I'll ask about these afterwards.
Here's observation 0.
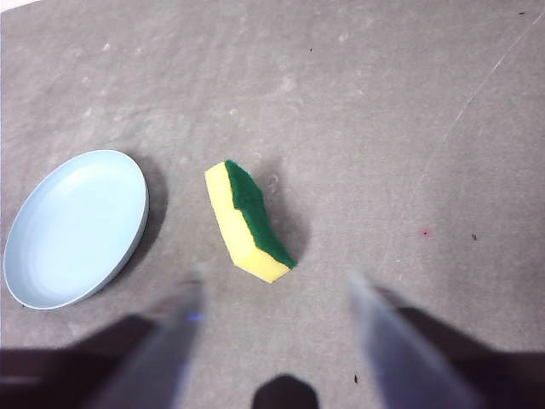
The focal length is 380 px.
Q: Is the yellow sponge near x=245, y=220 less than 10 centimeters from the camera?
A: No.
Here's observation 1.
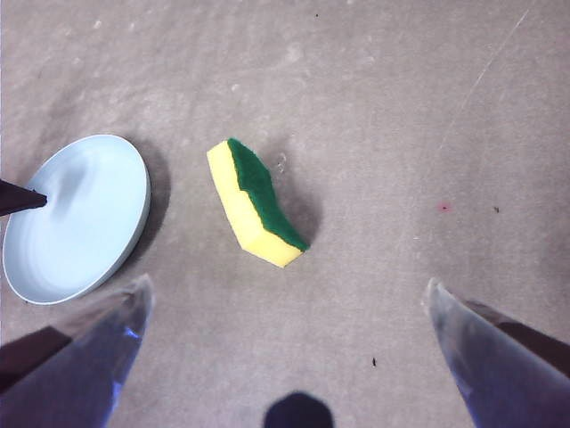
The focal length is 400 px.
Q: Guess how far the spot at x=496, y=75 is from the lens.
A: 34.7 centimeters.
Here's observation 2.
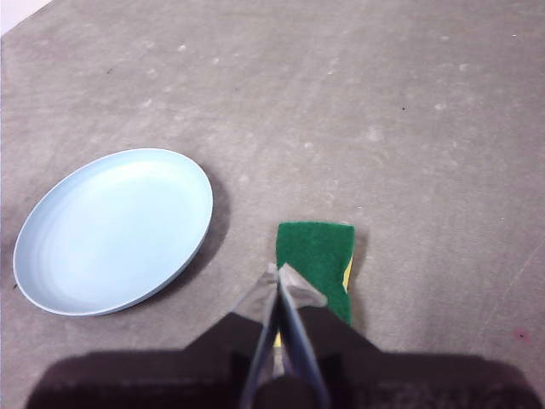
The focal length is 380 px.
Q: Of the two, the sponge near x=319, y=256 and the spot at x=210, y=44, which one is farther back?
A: The spot at x=210, y=44.
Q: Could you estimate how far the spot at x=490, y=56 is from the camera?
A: 49.0 centimeters.
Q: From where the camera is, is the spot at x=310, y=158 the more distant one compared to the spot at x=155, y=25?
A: No.
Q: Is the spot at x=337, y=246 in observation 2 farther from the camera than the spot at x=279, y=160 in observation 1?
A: No.
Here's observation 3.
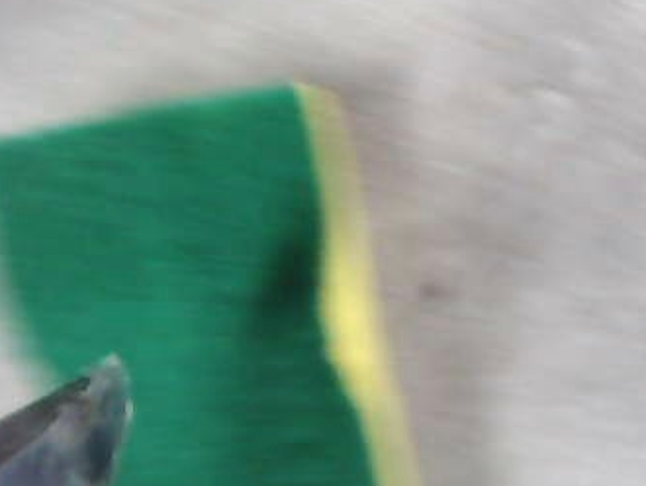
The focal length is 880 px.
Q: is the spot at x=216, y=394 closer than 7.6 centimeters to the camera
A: No.
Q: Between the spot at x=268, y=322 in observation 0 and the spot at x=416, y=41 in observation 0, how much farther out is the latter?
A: 7.9 centimeters.
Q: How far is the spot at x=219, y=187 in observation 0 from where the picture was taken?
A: 34.0 centimeters.
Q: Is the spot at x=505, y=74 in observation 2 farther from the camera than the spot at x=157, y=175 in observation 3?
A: Yes.
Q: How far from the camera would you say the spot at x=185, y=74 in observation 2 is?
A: 56.8 centimeters.
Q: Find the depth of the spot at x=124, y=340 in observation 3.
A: 18.2 centimeters.
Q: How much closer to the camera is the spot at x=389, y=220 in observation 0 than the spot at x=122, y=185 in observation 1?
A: 11.1 centimeters.
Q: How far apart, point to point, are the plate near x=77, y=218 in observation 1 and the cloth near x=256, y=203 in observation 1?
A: 26.4 centimeters.
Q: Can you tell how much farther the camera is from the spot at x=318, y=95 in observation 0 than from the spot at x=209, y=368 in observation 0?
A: 9.4 centimeters.
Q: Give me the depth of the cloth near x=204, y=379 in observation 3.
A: 17.8 centimeters.
